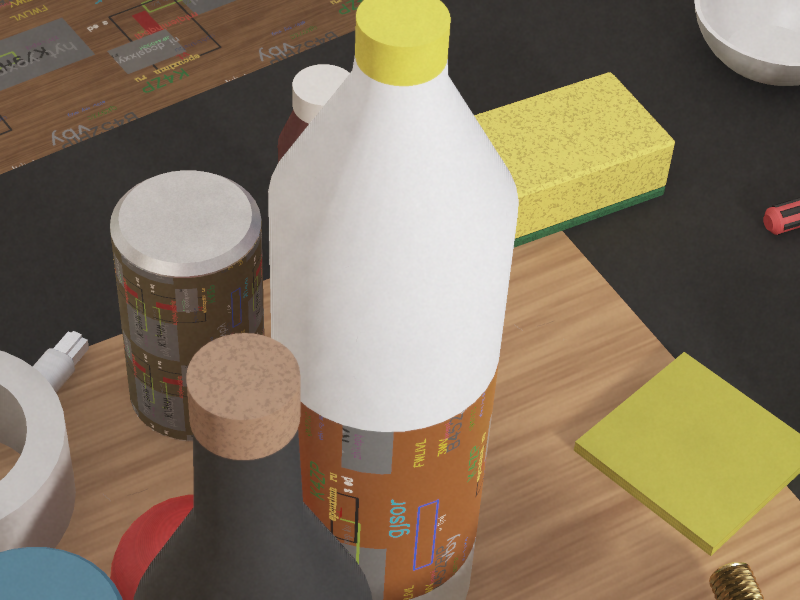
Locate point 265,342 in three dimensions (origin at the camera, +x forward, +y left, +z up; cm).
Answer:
(45.6, 3.6, -1.1)

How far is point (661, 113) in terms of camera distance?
0.99m

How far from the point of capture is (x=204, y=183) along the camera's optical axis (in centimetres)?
75.6

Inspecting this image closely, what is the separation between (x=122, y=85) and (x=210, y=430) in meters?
2.04

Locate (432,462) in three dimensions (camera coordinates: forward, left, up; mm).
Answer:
(643, -12, -62)

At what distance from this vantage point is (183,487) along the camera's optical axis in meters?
0.79

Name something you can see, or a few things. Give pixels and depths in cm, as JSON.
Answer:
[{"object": "can", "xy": [182, 283], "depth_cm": 72.5}, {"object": "bottle", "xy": [395, 303], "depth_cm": 57.1}]

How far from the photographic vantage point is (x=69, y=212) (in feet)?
3.00

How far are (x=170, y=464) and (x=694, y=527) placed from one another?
24.6 cm

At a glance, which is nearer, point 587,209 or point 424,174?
point 424,174

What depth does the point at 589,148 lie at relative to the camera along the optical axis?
905 millimetres

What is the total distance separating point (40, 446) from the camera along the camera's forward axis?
2.444 ft

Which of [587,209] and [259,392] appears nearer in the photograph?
[259,392]

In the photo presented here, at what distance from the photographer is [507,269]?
60.0 cm

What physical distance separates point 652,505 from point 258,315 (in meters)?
0.20

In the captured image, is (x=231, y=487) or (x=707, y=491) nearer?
(x=231, y=487)

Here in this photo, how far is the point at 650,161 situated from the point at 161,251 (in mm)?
306

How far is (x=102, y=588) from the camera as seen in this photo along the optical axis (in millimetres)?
640
